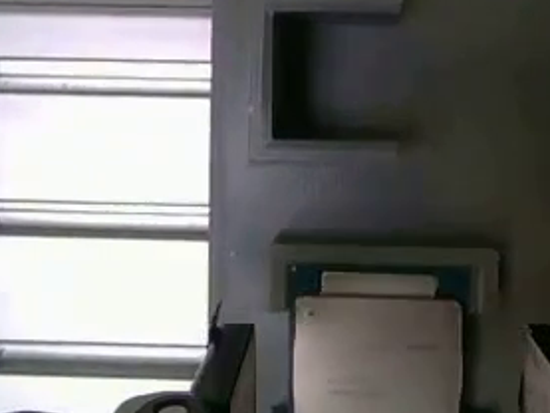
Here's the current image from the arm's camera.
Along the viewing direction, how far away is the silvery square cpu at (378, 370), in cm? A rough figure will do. around 20 cm
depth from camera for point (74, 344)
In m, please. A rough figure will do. around 0.23 m
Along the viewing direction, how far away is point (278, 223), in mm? around 211 mm
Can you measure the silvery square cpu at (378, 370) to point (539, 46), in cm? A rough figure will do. around 9 cm
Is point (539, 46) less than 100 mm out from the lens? no
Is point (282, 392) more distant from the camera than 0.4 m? no
